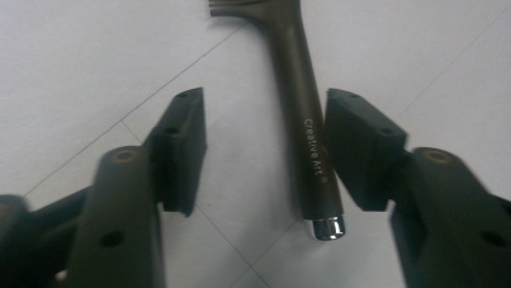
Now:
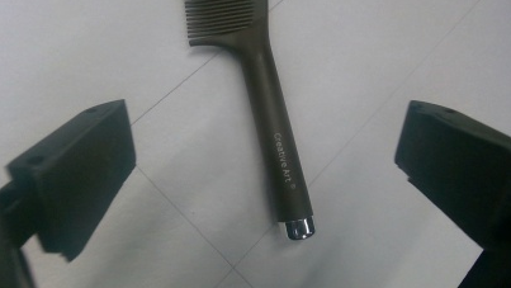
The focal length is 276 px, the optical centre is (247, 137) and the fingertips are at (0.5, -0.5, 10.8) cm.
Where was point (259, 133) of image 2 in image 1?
[286, 118]
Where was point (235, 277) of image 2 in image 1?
[252, 276]
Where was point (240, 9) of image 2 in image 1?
out of view
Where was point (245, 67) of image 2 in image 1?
[272, 43]
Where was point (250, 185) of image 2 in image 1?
[272, 177]
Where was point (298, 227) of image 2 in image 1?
[326, 227]
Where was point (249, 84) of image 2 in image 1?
[277, 62]
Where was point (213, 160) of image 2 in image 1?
[233, 147]
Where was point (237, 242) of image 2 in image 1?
[256, 239]
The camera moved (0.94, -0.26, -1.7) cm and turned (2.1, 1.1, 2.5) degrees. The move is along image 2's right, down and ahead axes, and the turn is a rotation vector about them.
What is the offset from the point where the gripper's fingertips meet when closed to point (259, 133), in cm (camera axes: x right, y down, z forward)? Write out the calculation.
In image 1: (286, 118)
Lens distortion: small
Without the rotation = (286, 118) rotated by (-2.1, -1.1, -2.5) degrees = (280, 127)
Parallax in x = 280 - 259 = 21 px
Pixels from centre = 280 - 247 = 33 px
Depth = (focal length · move right - pixels from centre · move ahead) / parallax = (276 · 0.94 - 33 · (-1.7)) / 21 = (259.44 - (-56.1)) / 21 = 315.54 / 21 = 15.0 cm
Right of the camera = (x - centre x) · depth / focal length = (259 - 247) · 15.0 / 276 = 0.7 cm
Down from the camera = (y - centre y) · depth / focal length = (133 - 137) · 15.0 / 276 = -0.2 cm
Offset = (right, down, depth) - fingertips = (0.7, -0.2, 15.0) - (0.5, -0.5, 10.8) = (0.2, 0.3, 4.2) cm
Between the fingers? no
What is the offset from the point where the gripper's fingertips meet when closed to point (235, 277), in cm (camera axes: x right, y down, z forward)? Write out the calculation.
In image 1: (252, 276)
Lens distortion: small
Without the rotation = (252, 276) rotated by (-2.1, -1.1, -2.5) degrees = (253, 289)
Parallax in x = 253 - 235 = 18 px
Pixels from centre = 253 - 247 = 6 px
Depth = (focal length · move right - pixels from centre · move ahead) / parallax = (276 · 0.94 - 6 · (-1.7)) / 18 = (259.44 - (-10.2)) / 18 = 269.64 / 18 = 15.0 cm
Right of the camera = (x - centre x) · depth / focal length = (235 - 247) · 15.0 / 276 = -0.7 cm
Down from the camera = (y - centre y) · depth / focal length = (277 - 137) · 15.0 / 276 = 7.6 cm
Offset = (right, down, depth) - fingertips = (-0.7, 7.6, 15.0) - (0.5, -0.5, 10.8) = (-1.2, 8.1, 4.2) cm
Between the fingers? no
